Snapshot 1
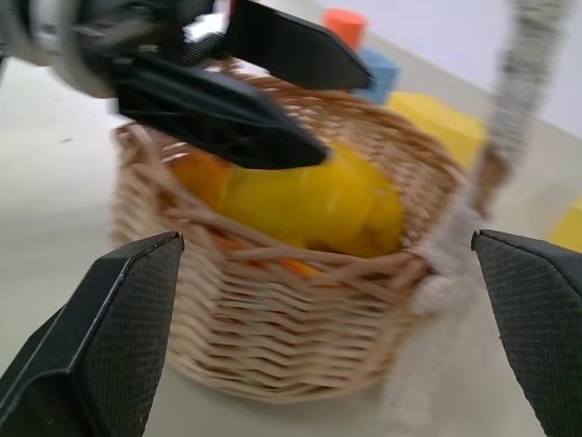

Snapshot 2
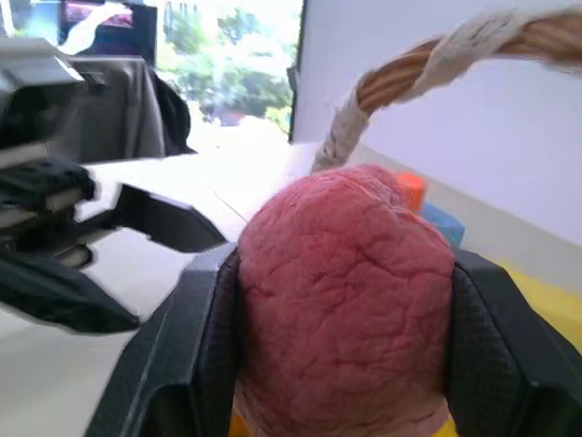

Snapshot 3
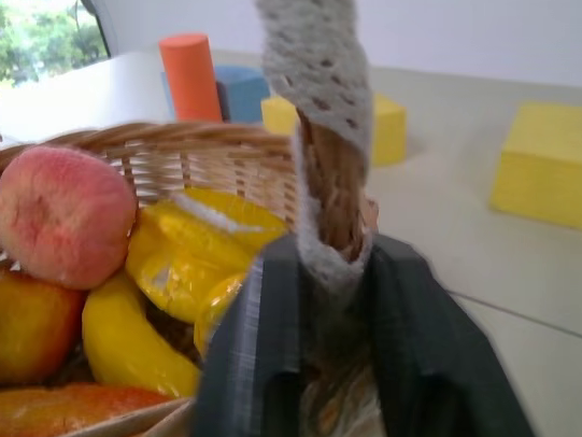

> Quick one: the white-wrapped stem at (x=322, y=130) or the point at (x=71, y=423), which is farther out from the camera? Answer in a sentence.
My answer is the point at (x=71, y=423).
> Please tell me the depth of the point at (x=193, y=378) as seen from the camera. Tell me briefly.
6.2 inches, roughly.
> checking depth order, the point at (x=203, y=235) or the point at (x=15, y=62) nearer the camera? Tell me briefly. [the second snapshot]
The point at (x=15, y=62).
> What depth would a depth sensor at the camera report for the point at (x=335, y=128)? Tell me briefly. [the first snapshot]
Estimated at 11.5 inches.
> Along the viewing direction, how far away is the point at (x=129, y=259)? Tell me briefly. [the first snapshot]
2.9 inches from the camera.
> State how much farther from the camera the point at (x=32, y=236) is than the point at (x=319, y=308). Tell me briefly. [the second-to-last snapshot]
Just about 4.5 inches.
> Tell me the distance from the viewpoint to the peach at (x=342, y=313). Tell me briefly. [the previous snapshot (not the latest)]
2.9 inches, roughly.
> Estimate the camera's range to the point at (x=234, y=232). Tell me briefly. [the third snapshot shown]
About 8.2 inches from the camera.
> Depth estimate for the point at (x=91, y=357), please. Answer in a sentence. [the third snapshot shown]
It's roughly 7.0 inches from the lens.
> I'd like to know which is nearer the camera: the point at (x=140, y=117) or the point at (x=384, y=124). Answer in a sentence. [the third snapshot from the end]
That's the point at (x=140, y=117).
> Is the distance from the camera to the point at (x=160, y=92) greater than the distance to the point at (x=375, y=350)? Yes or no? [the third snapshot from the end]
no
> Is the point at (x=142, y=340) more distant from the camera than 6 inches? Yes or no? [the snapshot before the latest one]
no
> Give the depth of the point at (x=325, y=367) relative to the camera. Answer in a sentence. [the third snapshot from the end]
That's 6.9 inches.
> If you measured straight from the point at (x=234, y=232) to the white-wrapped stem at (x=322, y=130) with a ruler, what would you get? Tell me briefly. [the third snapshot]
Approximately 5.7 inches.
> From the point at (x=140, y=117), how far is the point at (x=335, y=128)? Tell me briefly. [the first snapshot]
About 7.1 inches, straight-line.
